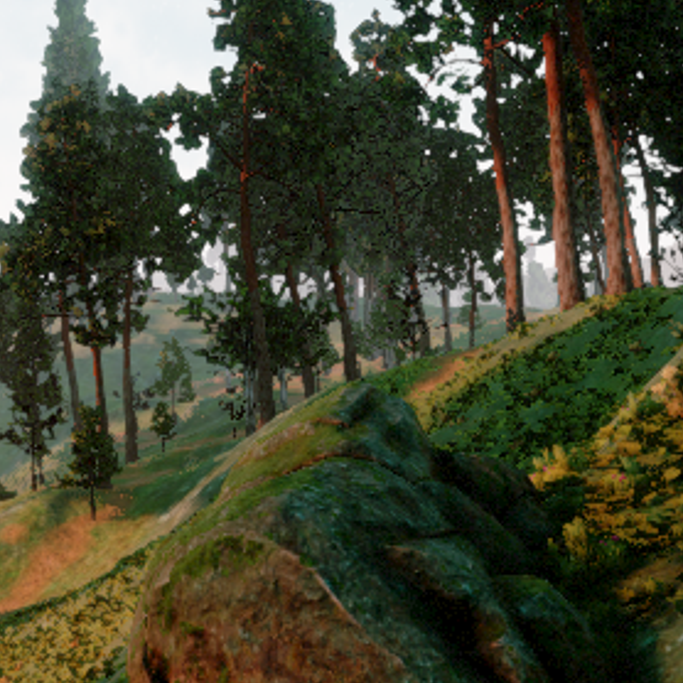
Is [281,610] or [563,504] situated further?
[563,504]

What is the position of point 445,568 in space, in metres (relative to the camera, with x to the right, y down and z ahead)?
(0.64, 1.43, 5.51)

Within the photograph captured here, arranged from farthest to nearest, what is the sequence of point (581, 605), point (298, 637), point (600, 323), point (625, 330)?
point (600, 323), point (625, 330), point (581, 605), point (298, 637)

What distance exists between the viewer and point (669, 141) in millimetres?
43905

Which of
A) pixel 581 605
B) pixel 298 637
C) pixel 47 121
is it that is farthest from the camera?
pixel 47 121

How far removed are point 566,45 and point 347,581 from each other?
47682 mm

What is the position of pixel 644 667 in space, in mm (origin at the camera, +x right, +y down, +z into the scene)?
(1974, 2114, 5903)

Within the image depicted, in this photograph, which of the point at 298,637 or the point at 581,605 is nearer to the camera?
the point at 298,637

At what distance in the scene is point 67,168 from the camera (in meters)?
45.5

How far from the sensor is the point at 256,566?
17.4 ft

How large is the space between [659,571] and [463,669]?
284 centimetres

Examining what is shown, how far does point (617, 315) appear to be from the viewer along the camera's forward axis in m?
26.7

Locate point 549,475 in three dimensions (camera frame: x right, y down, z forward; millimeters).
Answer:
(2793, 1752, 11724)

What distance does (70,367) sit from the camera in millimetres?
70828

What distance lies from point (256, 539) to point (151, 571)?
42.8 inches

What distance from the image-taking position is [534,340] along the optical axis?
33.1 m

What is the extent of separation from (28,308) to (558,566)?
6643cm

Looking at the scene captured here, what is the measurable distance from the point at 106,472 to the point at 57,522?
12.1 ft

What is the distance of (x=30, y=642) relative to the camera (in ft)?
98.5

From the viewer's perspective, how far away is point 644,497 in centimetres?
866

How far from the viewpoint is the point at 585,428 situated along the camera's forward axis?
69.0 feet

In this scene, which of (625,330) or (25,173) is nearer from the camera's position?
(625,330)

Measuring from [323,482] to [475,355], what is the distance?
106 feet
